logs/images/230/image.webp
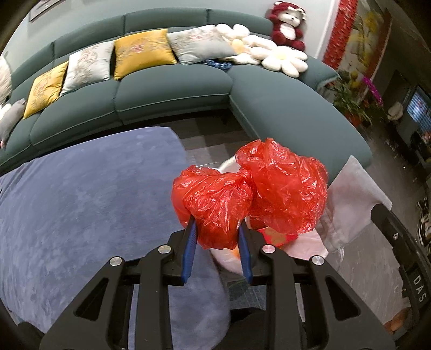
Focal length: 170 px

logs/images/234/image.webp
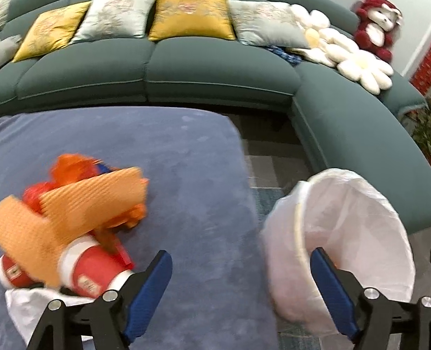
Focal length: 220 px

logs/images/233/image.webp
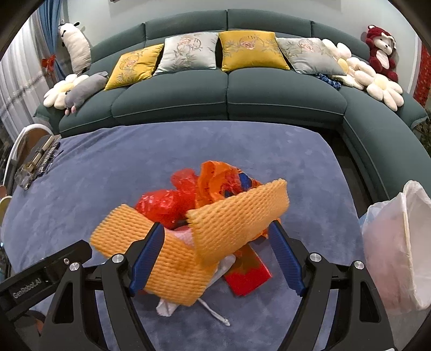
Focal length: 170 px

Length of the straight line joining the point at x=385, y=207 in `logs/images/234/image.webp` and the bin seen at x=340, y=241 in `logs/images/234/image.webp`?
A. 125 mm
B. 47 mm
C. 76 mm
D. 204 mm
A
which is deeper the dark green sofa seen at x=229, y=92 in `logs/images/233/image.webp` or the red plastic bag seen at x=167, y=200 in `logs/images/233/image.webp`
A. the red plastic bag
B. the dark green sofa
B
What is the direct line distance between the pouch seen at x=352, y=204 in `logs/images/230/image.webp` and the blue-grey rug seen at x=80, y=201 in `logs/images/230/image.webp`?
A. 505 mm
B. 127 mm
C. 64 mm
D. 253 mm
A
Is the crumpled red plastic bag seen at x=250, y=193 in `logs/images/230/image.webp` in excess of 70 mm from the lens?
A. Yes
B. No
A
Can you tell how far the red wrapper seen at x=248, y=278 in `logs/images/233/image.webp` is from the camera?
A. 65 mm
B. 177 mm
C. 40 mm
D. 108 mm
B
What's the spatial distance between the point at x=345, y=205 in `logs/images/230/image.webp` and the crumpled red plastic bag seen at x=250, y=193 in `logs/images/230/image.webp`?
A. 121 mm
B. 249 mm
A
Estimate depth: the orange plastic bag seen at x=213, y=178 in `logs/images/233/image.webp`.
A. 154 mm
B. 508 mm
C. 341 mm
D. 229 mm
A
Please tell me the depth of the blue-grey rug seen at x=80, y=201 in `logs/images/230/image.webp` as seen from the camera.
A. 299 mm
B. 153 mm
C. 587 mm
A
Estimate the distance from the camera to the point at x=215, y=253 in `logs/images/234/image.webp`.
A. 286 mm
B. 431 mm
A
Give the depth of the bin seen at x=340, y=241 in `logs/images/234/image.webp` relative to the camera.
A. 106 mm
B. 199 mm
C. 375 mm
C
